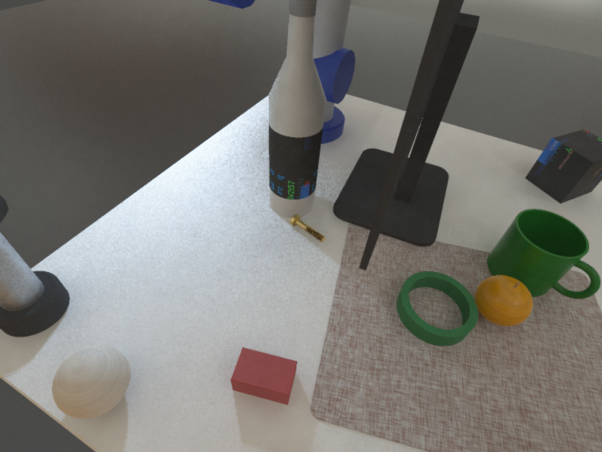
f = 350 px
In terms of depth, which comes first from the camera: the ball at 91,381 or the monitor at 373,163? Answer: When the ball at 91,381 and the monitor at 373,163 are compared by distance to the camera, the closer is the ball.
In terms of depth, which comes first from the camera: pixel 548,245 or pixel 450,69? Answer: When pixel 548,245 and pixel 450,69 are compared by distance to the camera, the closer is pixel 450,69.
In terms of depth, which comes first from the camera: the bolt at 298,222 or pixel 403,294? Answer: When the bolt at 298,222 and pixel 403,294 are compared by distance to the camera, the closer is pixel 403,294.
